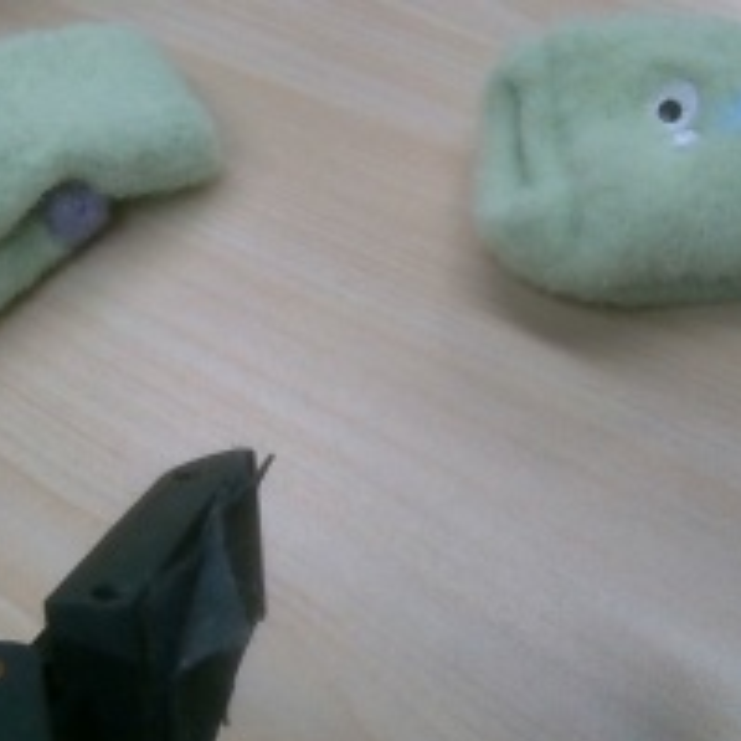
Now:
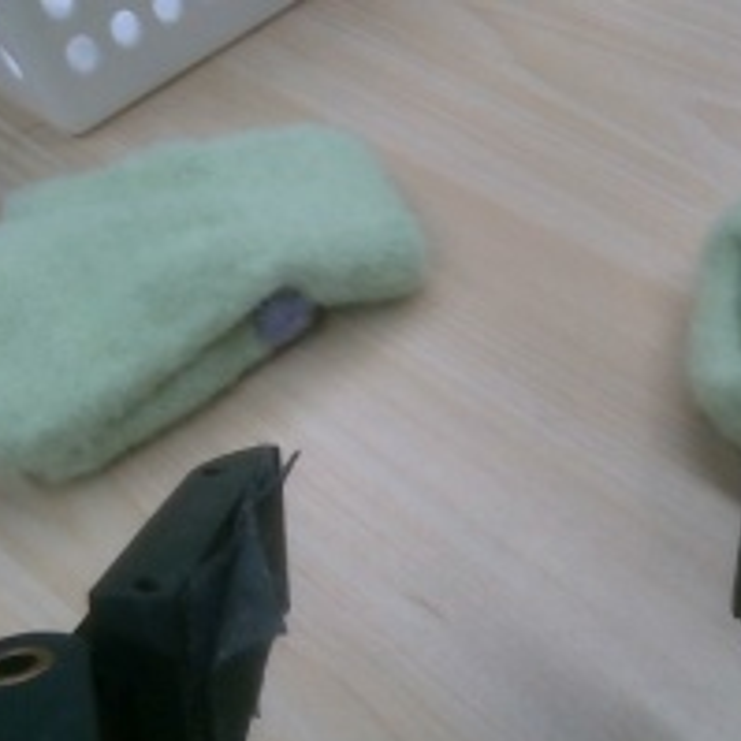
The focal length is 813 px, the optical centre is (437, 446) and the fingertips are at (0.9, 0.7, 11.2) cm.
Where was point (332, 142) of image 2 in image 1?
[113, 37]
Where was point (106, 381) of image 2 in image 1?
out of view
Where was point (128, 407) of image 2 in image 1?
out of view
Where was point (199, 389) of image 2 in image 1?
out of view
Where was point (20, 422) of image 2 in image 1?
out of view
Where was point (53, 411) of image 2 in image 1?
out of view
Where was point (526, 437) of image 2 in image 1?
[328, 300]
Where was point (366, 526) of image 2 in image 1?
[175, 402]
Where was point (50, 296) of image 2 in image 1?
out of view
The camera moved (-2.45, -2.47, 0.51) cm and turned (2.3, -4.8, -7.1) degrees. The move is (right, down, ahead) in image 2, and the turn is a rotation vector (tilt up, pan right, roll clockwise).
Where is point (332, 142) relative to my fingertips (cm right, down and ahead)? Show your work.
Match in image 1: (113, 37)
Lens distortion: small
Without the rotation = (113, 37) rotated by (-2.3, 4.8, 7.1) degrees = (243, 56)
Shift in x = 243 - 332 = -89 px
Pixels from centre = 243 - 437 = -194 px
Depth = (focal length * move right - pixels from centre * move ahead) / shift = (813 * (-2.45) - (-194) * 0.51) / (-89) = (-1991.85 - (-98.94)) / (-89) = -1892.91 / (-89) = 21.3 cm
Right of the camera = (x - centre x) * depth / focal length = (332 - 437) * 21.3 / 813 = -2.8 cm
Down from the camera = (y - centre y) * depth / focal length = (142 - 446) * 21.3 / 813 = -8.0 cm
Offset = (right, down, depth) - fingertips = (-2.8, -8.0, 21.3) - (0.9, 0.7, 11.2) = (-3.7, -8.7, 10.1) cm
Between the fingers? no
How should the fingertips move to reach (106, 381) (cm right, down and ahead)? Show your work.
Match in image 1: out of view, so can't triangulate
Depth by eye ~ 16.4 cm
Right of the camera = (x - centre x) * depth / focal length = (106 - 437) * 16.4 / 813 = -6.7 cm
Down from the camera = (y - centre y) * depth / focal length = (381 - 446) * 16.4 / 813 = -1.3 cm
Offset = (right, down, depth) - fingertips = (-6.7, -1.3, 16.4) - (0.9, 0.7, 11.2) = (-7.6, -2.0, 5.2) cm
Between the fingers? no
